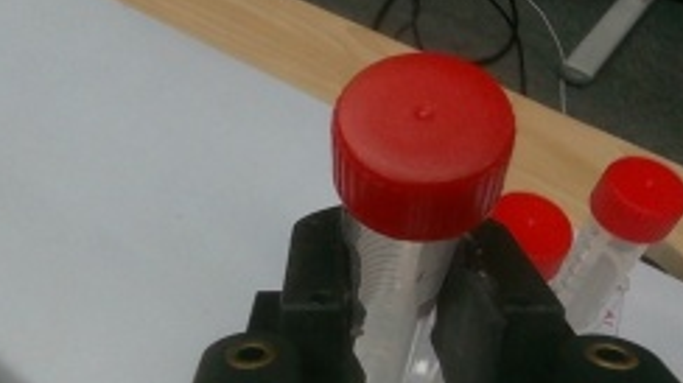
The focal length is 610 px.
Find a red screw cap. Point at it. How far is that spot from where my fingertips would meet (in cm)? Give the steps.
Where the fingertips would meet: at (383, 275), depth: about 11.2 cm
Red screw cap: at (530, 216), depth: about 13.8 cm
Forward = object depth - fingertip depth = 13.8 - 11.2 = 2.6 cm
Right of the fingertips: about 3.6 cm
Down from the fingertips: about -1.1 cm
Distance = sqrt(forward^2 + right^2 + down^2) = sqrt(2.6^2 + 3.6^2 + (-1.1)^2) = 4.6 cm
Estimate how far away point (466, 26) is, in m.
1.431
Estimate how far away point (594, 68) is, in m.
1.301
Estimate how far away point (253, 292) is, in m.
0.272
